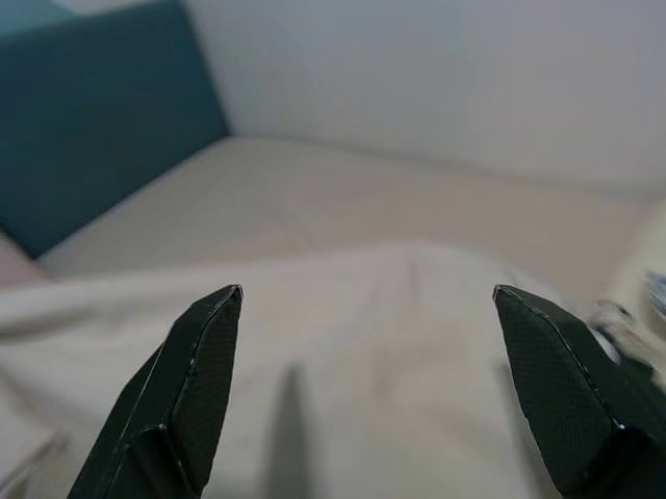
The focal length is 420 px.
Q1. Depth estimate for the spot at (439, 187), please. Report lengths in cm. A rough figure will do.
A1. 91

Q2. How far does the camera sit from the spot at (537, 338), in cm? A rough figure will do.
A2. 9

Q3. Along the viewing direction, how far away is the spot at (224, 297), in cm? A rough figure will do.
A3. 10

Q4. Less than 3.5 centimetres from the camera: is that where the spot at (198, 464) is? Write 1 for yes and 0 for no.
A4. 0

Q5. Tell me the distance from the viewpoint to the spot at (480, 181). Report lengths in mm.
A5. 908

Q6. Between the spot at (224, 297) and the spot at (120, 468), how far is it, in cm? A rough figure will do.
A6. 4

